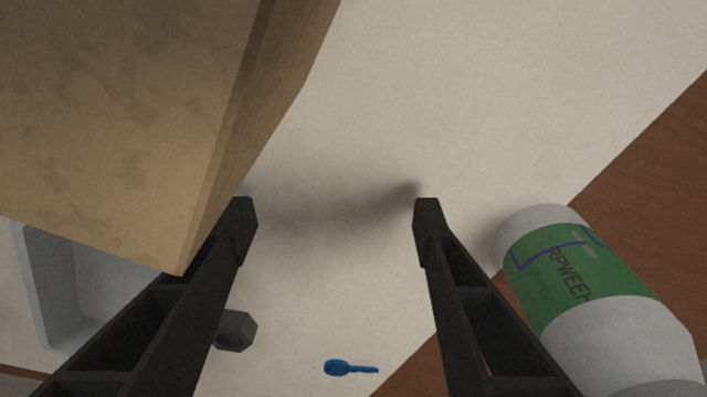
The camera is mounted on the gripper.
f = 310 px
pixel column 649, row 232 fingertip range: 16 centimetres.
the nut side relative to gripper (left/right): Left.
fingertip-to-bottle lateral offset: Right 9 centimetres.
